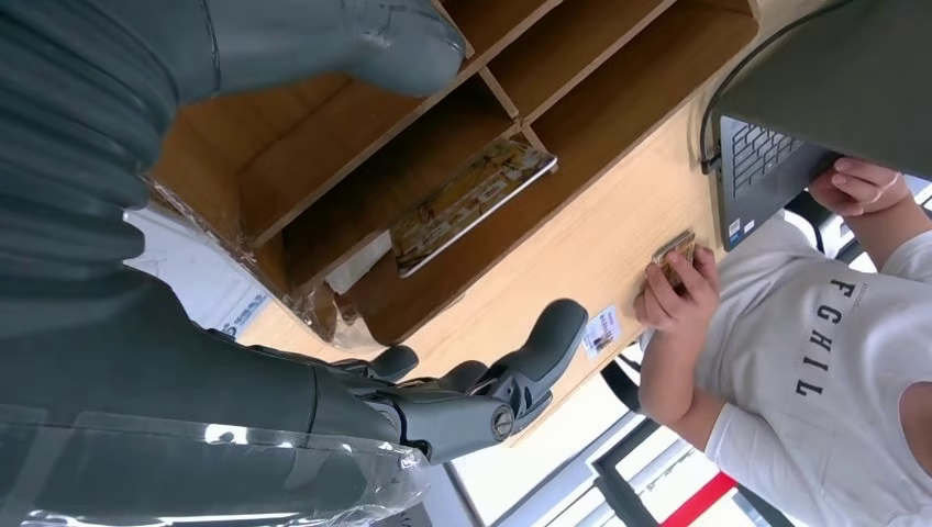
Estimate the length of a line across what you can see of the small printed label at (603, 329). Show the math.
True size: about 5.4 cm
Opposite edges: (583, 346), (617, 318)
Apparent size = sqrt((617 - 583)^2 + (346 - 318)^2) = 44 px
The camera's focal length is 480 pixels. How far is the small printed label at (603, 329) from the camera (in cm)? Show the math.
Depth = focal length * true size / apparent size = 480 * 5.4 / 44 = 58.9 cm
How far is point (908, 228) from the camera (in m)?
0.772
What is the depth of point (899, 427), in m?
0.631
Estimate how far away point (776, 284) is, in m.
0.797
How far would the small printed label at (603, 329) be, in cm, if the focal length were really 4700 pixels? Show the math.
Depth = focal length * true size / apparent size = 4700 * 5.4 / 44 = 576.8 cm
